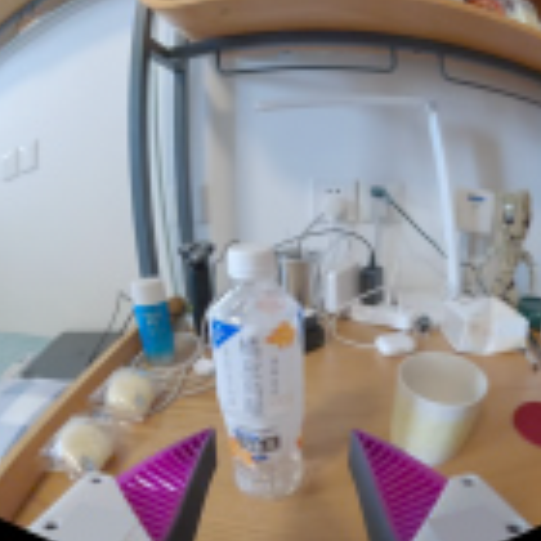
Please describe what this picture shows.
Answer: A gripper with magenta ribbed fingers faces a clear plastic bottle with a white cap on a cluttered wooden desk, with a mug, a lamp, cables and small wrapped items nearby.
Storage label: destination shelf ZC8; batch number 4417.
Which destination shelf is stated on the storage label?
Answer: Shelf ZC8
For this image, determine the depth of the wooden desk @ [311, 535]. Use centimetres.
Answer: 21.3
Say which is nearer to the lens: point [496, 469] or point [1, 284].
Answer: point [496, 469]
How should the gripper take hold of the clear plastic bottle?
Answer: It should close gently around the middle of the bottle's body, as thin plastic can be crushed by excessive force.
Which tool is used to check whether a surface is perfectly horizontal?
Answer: A spirit level
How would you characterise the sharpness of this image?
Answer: The image is rather soft and low in resolution, so fine details and small print are difficult to make out.
